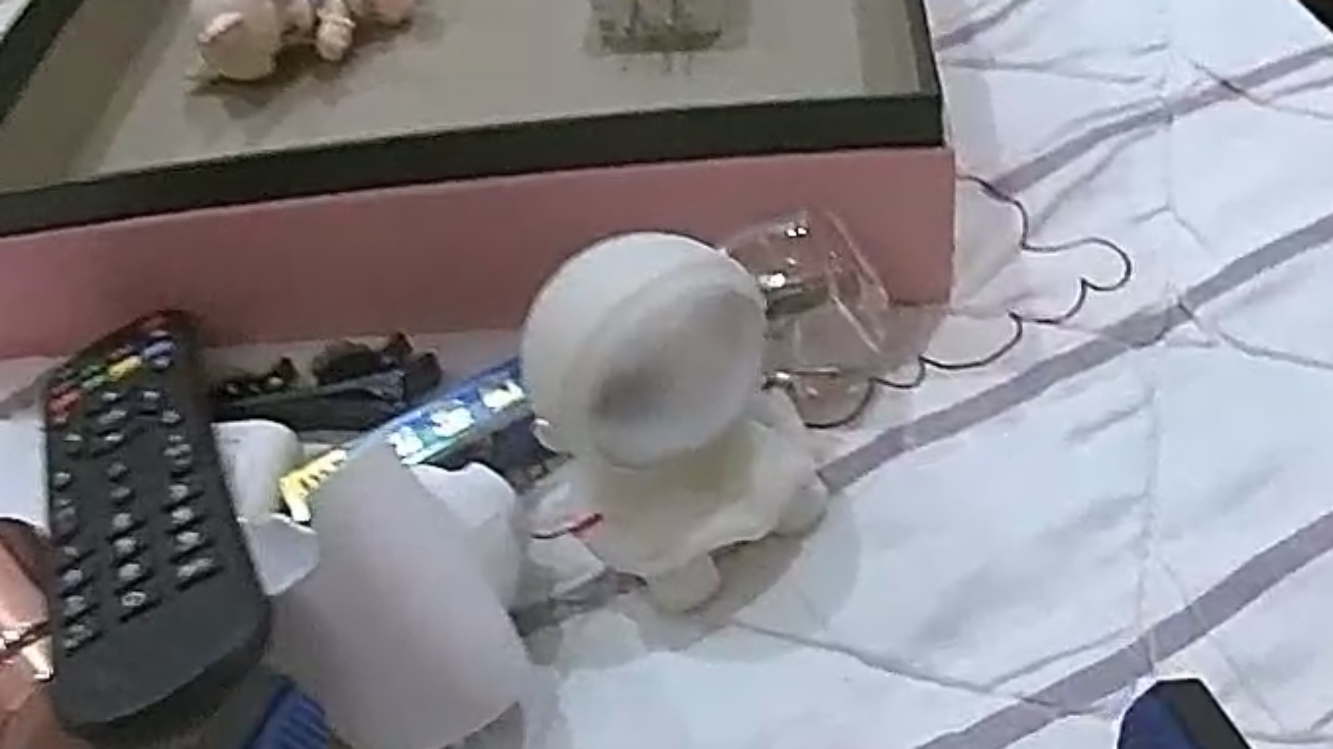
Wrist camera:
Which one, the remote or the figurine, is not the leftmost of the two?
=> the figurine
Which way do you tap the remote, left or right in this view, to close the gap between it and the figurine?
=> right
